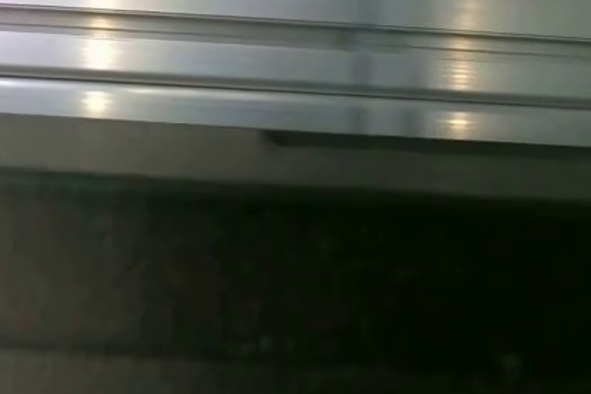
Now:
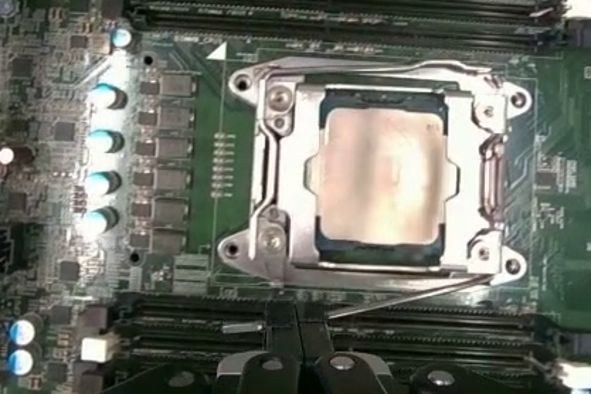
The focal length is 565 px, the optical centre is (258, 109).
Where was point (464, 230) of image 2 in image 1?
out of view
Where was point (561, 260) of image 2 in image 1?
out of view
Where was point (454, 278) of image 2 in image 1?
out of view
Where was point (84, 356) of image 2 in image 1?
out of view
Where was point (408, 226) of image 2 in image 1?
out of view
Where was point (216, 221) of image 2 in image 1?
out of view
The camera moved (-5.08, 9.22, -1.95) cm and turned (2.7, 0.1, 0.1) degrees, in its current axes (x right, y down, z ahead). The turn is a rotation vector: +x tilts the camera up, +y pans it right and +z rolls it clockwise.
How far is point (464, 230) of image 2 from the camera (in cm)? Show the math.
Match in image 1: out of view, so can't triangulate
Estimated depth ≈ 18.2 cm
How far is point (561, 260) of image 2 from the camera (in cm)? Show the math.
Match in image 1: out of view, so can't triangulate
Estimated depth ≈ 18.9 cm
